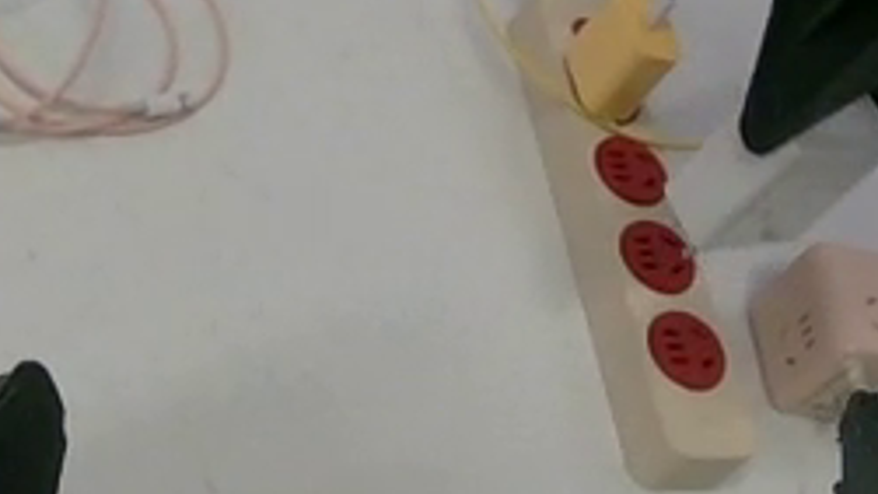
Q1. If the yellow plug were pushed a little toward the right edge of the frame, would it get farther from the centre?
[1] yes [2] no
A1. [1]

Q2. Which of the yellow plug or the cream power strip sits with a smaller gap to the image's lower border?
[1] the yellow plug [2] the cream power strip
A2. [2]

